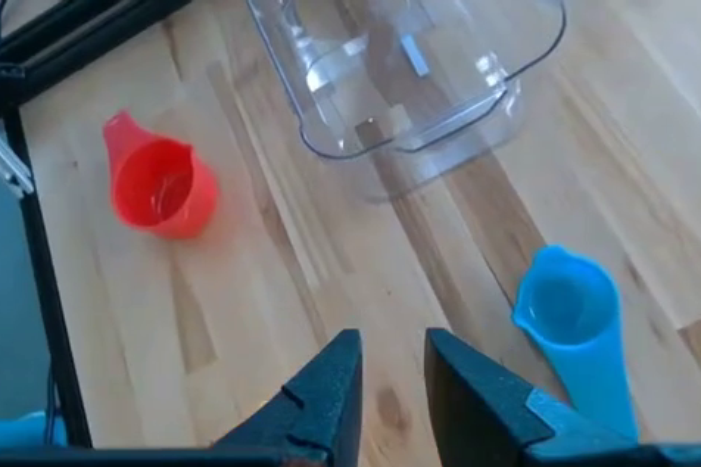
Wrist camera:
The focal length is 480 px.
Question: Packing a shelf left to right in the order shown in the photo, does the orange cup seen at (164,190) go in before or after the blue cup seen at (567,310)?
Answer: Before

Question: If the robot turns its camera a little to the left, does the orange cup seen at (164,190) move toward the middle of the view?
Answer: Yes

